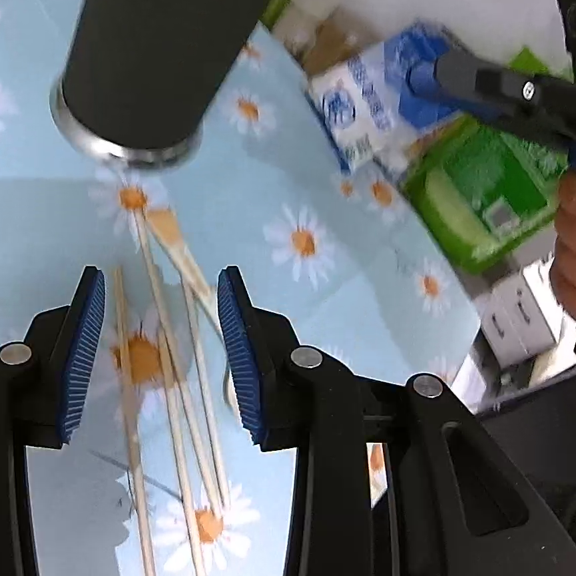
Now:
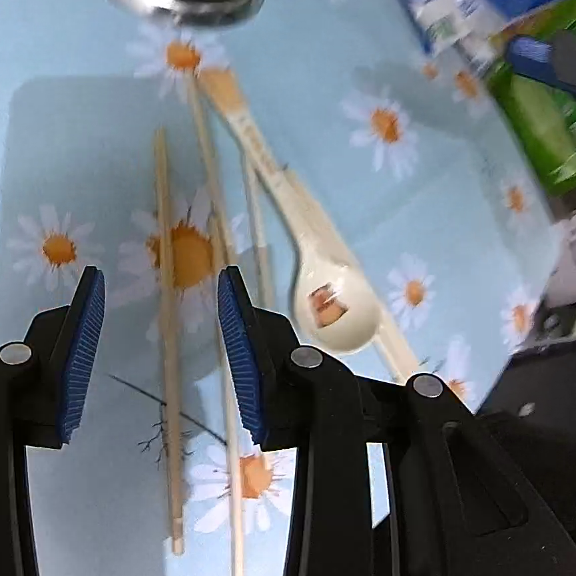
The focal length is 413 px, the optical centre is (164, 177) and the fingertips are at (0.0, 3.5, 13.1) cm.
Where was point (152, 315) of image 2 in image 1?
[117, 403]
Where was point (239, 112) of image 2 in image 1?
[179, 245]
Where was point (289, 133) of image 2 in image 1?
[220, 259]
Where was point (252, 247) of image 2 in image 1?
[192, 354]
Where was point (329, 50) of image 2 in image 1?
[257, 181]
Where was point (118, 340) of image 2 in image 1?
[90, 420]
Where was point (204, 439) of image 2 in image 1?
[164, 497]
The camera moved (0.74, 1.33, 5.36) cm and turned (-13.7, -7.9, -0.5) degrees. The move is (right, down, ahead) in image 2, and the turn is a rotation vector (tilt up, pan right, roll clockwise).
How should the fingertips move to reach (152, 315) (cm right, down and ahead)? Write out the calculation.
In image 1: (117, 403)
Lens distortion: too large to triangulate
Depth: about 16.1 cm
Right of the camera: about -0.5 cm
Down from the camera: about 5.6 cm
Offset = (right, down, depth) - fingertips = (-0.5, 5.6, 16.1) - (0.0, 3.5, 13.1) = (-0.5, 2.1, 3.0) cm
Between the fingers? no
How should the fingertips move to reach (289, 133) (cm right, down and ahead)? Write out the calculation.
In image 1: (220, 259)
Lens distortion: too large to triangulate
Depth: about 20.9 cm
Right of the camera: about 6.6 cm
Down from the camera: about -2.3 cm
Offset = (right, down, depth) - fingertips = (6.6, -2.3, 20.9) - (0.0, 3.5, 13.1) = (6.6, -5.8, 7.8) cm
Between the fingers? no
